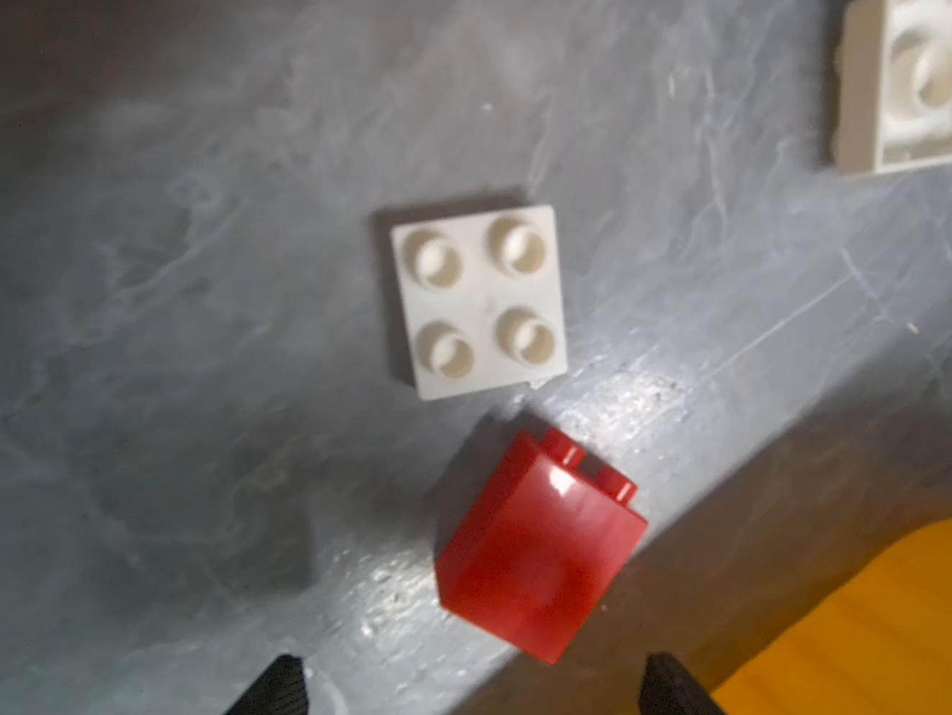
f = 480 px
how far do I still have to push forward to be even with the upturned brick at x=927, y=71
(in centimetres) Answer: 5.5
How far must the end effector travel sideways and vertically to aim directly at the upturned brick at x=927, y=71? (in centimetres) Answer: 9.3 right, 10.0 up
How far must the jaws travel forward to reach the level of the cream brick at x=480, y=300? (in centimetres) Answer: 3.2
To point my fingers straight at the cream brick at x=480, y=300, up or down in my image? Answer: up
